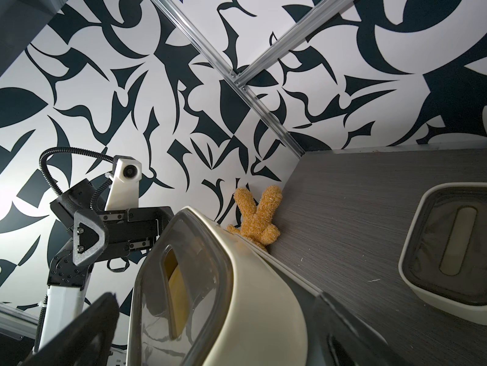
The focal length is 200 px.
Prompt: left/right distance from the fingertips to the dark lid at (457, 248)
(Unit: cm) Return JSON. Positive means right.
Response: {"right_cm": 37.8}

Prompt: If the gripper moves 10 cm in the direction it points, is it still short of the dark lid at (457, 248), or not? Return JSON.
Response: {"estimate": true}

